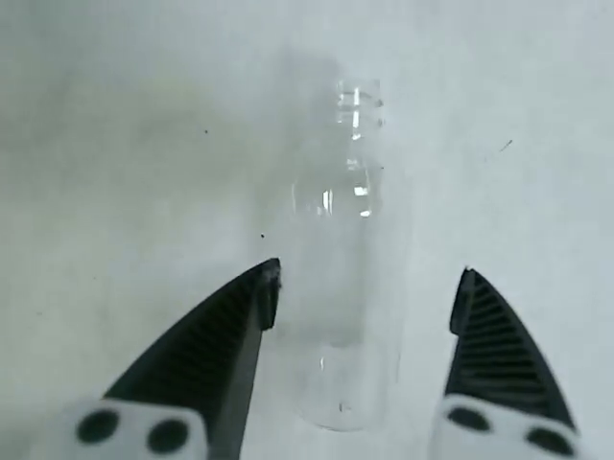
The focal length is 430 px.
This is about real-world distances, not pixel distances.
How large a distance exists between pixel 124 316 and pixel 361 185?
110mm

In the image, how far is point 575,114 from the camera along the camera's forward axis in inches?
5.70

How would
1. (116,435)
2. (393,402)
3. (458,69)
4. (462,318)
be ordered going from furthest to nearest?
1. (393,402)
2. (458,69)
3. (462,318)
4. (116,435)

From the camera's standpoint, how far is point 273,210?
0.523 feet

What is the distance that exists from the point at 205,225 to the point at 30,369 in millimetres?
108

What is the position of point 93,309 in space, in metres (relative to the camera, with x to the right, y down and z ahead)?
(-0.090, 0.032, 0.177)

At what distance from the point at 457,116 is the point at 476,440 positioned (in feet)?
0.350

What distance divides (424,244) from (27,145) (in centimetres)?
14.7

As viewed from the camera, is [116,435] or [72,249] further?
[72,249]

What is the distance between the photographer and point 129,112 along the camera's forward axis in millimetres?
147

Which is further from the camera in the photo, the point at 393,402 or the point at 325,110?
the point at 393,402

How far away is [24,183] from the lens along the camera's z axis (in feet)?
0.518

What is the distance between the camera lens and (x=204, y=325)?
10.6 centimetres

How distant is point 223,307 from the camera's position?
0.370ft

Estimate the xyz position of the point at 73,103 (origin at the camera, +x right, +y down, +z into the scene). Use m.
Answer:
(-0.082, -0.043, 0.147)

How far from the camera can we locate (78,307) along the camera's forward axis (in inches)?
6.95

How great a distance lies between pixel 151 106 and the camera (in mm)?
146

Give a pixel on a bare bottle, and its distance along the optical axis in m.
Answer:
[346, 220], 0.160 m
